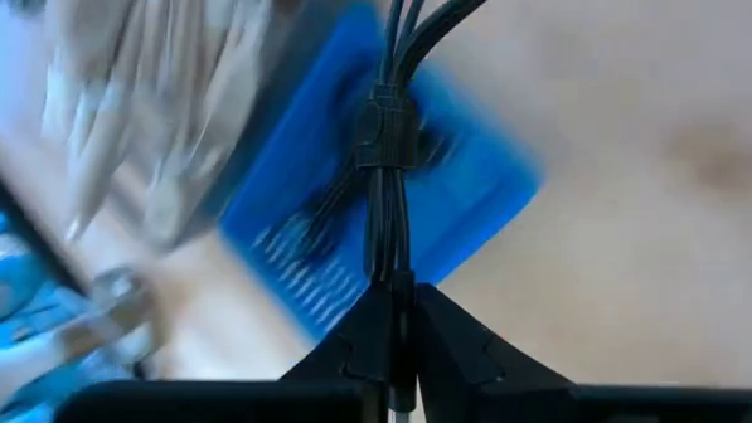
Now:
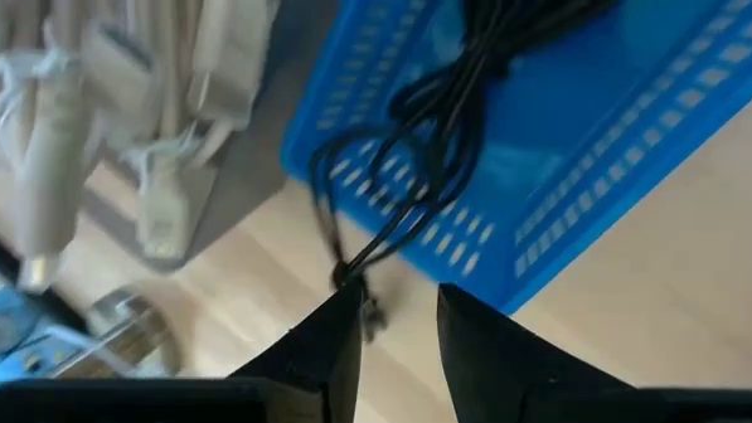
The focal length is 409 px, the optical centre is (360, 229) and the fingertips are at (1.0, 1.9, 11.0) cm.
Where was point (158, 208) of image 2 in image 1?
[162, 199]
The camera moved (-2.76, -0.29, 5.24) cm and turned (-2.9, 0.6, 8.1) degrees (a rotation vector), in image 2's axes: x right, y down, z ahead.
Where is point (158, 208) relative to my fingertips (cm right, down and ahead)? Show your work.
Same point in image 1: (162, 199)
Lens distortion: small
Without the rotation = (162, 199) rotated by (2.9, -0.6, -8.1) degrees = (152, 207)
Disparity in x = 152 - 158 = -6 px, too small to triangulate
Estimated depth: about 15.8 cm
Right of the camera = (x - centre x) * depth / focal length = (158 - 360) * 15.8 / 409 = -7.8 cm
Down from the camera = (y - centre y) * depth / focal length = (208 - 229) * 15.8 / 409 = -0.8 cm
Offset = (right, down, depth) - fingertips = (-7.8, -0.8, 15.8) - (1.0, 1.9, 11.0) = (-8.8, -2.7, 4.8) cm
Between the fingers? no
